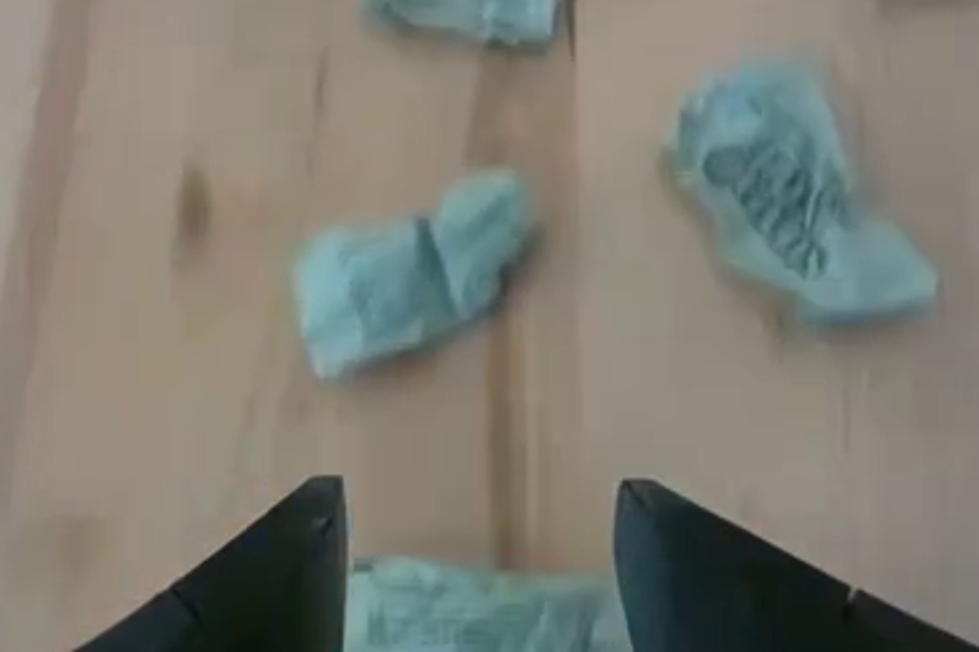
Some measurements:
Is the closest approach of the TCP's axis to the pale green paper sachet @ (757, 146) within 5 cm? Answer yes or no.
=> no
Along the approach direction, how far is the pale green paper sachet @ (757, 146) past the fingertips?
=> approximately 6.9 cm
